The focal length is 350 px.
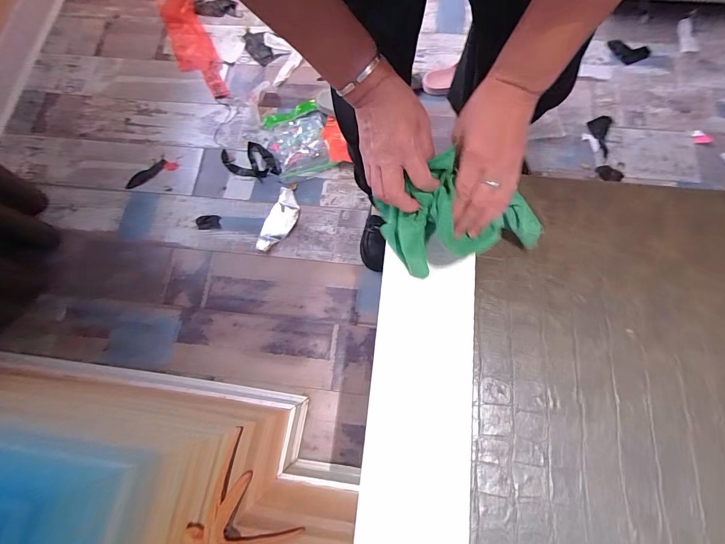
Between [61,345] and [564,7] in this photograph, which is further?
[61,345]

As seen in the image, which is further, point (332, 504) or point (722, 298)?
point (332, 504)

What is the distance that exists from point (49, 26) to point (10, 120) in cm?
37.9

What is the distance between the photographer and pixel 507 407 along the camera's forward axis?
0.405 m

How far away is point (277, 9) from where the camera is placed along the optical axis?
0.320 meters

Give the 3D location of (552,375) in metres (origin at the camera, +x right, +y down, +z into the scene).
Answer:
(0.222, 0.121, 0.413)

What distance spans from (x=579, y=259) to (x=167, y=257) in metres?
0.966

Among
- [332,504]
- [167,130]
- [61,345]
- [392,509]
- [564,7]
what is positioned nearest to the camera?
[564,7]

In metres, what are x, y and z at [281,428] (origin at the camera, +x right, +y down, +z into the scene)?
(-0.165, 0.322, 0.725)

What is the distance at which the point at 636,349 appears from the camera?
412 mm

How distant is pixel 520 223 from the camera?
1.382ft

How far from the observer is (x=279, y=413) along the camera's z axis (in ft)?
2.324

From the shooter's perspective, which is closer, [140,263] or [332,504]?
[332,504]

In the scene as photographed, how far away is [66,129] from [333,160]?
30.96 inches

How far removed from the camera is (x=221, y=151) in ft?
3.498

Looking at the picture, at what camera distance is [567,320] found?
42.8 cm

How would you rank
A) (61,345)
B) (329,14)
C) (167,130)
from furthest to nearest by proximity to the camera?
(167,130)
(61,345)
(329,14)

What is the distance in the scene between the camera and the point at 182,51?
116.7 centimetres

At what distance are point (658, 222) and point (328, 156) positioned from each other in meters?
0.821

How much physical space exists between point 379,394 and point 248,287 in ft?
2.109

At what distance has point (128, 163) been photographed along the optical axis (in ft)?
3.439

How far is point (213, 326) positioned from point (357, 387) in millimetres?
409

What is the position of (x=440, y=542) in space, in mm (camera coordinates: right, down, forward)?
(82, 282, 368)
